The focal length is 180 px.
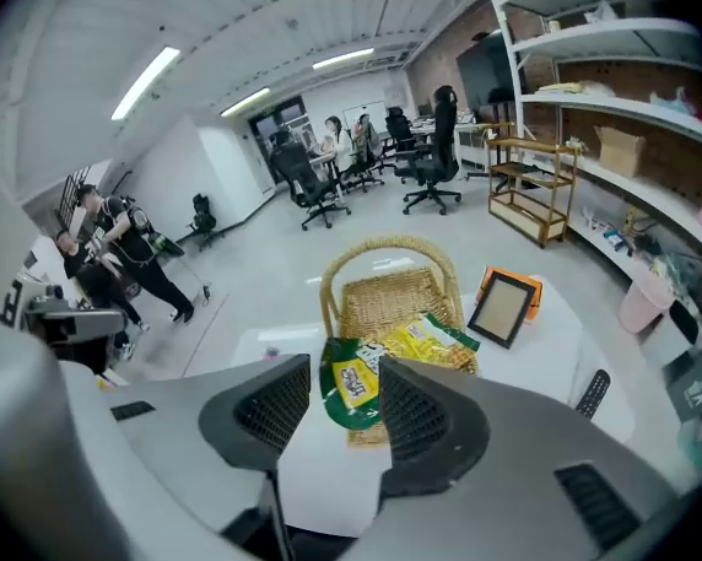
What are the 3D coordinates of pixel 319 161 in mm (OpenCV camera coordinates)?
(-400, -1537, 2106)

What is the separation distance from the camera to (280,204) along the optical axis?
399.1 centimetres

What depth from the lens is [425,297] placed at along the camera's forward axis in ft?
0.896

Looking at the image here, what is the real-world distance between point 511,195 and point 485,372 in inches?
72.12

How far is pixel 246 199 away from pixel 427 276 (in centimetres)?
496.9

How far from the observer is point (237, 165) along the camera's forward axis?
3668mm

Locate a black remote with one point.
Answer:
(593, 392)

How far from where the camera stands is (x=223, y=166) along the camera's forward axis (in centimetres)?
320.8

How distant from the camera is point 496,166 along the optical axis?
113.6 cm

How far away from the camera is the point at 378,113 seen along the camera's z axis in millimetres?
3968

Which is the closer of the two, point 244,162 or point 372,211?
point 372,211

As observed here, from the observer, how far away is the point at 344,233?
1.908 meters

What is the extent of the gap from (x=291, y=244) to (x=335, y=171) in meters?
1.262

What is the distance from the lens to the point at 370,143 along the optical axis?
8.030ft

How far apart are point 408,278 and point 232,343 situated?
4.550ft

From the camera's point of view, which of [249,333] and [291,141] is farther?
[291,141]

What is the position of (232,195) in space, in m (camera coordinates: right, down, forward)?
(-2.671, -1.876, 3.485)

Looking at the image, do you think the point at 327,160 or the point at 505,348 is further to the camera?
the point at 327,160

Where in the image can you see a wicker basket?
(390, 294)
